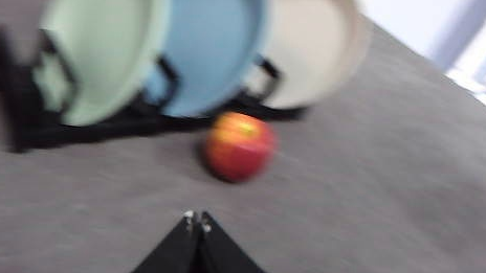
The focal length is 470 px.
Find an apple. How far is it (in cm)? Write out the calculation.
Location: (239, 146)
Endpoints: (225, 179), (251, 117)
Span in pixels = √((251 - 225)² + (179 - 117)²) = 67 px
Actual span ≈ 7.4 cm
Depth = focal length × actual span / span in pixels = 470 × 7.4 / 67 = 51.9 cm
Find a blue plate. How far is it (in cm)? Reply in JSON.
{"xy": [214, 43], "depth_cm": 56.2}
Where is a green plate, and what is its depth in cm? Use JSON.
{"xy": [104, 17], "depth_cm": 53.5}
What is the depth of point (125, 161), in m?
0.515
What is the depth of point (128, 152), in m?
0.528
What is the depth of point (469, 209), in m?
0.648
